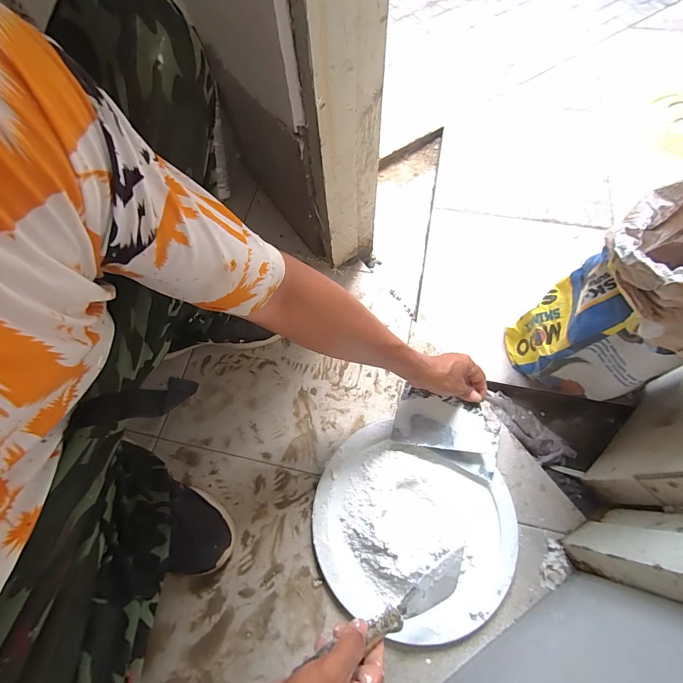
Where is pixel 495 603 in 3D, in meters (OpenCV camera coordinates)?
(0.214, 0.364, 0.491)

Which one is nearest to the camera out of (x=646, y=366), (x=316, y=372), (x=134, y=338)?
(x=134, y=338)

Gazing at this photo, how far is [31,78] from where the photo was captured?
0.158 meters

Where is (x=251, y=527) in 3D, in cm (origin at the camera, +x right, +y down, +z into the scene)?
(-14.4, 29.8, 56.6)

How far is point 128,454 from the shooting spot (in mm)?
525

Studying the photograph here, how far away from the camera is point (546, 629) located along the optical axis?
44.5 cm

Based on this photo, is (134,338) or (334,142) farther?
(334,142)

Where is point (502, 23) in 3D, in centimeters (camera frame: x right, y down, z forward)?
(58.1, -114.8, 127.4)

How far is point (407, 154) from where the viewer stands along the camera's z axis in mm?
1002

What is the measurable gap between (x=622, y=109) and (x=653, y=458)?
109.7cm

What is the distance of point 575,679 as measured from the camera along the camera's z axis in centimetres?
35.3

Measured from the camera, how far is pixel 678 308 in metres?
0.352

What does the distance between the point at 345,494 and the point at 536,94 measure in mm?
1300

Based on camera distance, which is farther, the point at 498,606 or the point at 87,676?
the point at 498,606

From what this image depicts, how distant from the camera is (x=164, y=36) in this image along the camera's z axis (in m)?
0.304

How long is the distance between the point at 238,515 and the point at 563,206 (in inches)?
38.52

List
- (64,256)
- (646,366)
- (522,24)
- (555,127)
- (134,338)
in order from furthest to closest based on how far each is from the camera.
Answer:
(522,24), (555,127), (646,366), (134,338), (64,256)

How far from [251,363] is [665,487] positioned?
0.637 meters

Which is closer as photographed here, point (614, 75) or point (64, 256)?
point (64, 256)

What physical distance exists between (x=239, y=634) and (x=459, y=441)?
17.01 inches

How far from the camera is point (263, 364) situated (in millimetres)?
674

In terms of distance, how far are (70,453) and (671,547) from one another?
1.896ft

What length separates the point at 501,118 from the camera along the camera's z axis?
109.3 cm
